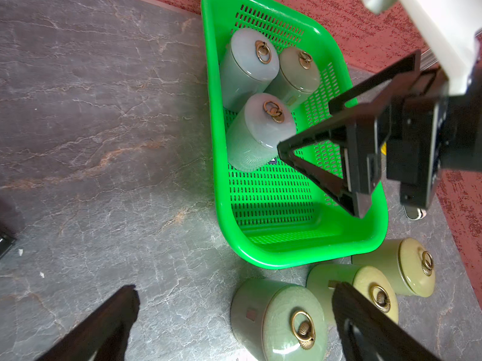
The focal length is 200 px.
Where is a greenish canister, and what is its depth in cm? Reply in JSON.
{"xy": [277, 314], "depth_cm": 19.8}
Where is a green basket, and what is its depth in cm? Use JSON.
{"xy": [285, 226], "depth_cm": 33.0}
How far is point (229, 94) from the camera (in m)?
0.320
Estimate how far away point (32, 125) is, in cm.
23.3
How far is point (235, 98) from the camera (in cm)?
32.2
